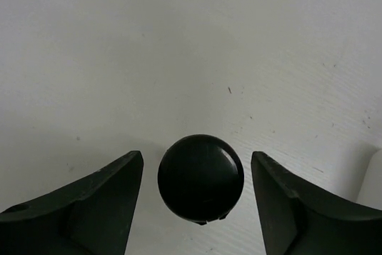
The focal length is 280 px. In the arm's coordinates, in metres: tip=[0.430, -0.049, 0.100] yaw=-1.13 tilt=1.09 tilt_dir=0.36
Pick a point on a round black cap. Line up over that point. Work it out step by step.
Round black cap: at (200, 178)
Spot straight below the gripper: (195, 157)
Error right in the image: about -0.001 m
Error up in the image: about -0.012 m
Image right, in the arm's axes = (cos(yaw), sin(yaw)) = (cos(-1.13), sin(-1.13)) = (0.427, -0.904)
Image up, in the arm's axes = (-sin(yaw), cos(yaw)) = (0.904, 0.427)
Move = error right * image right + error up * image up = -0.001 * (0.427, -0.904) + (-0.012) * (0.904, 0.427) = (-0.011, -0.004) m
Target = tip + move = (0.430, -0.049) + (-0.011, -0.004) = (0.419, -0.053) m
Length of the move = sqrt((-0.011)^2 + (-0.004)^2) = 0.012 m
Lined up already (within 0.02 m)? 0.012 < 0.02, so yes
